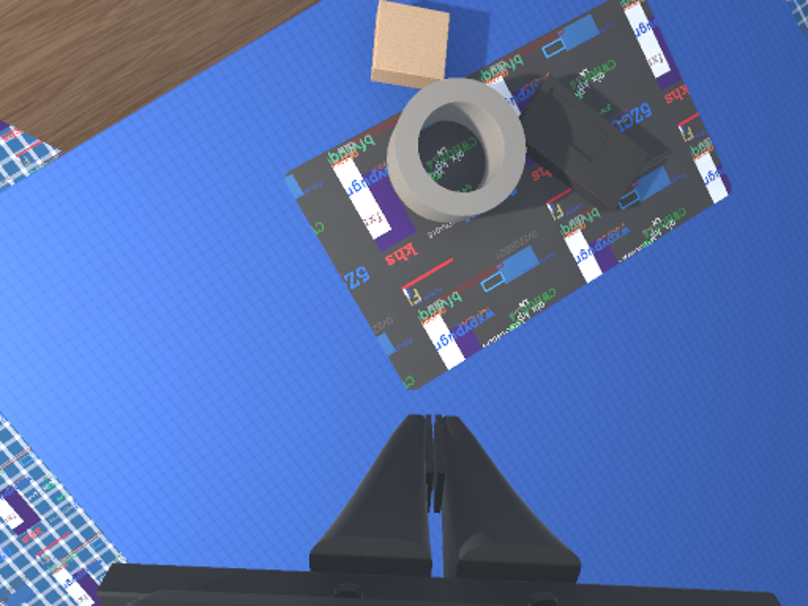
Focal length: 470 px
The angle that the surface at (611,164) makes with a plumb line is 90 deg.
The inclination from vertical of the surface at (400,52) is 90 deg.
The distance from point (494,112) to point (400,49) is 9.9cm.
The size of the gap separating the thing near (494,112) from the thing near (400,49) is 0.8cm.
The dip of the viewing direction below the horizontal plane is 80 deg.
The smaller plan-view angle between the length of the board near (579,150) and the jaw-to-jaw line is 31 deg.
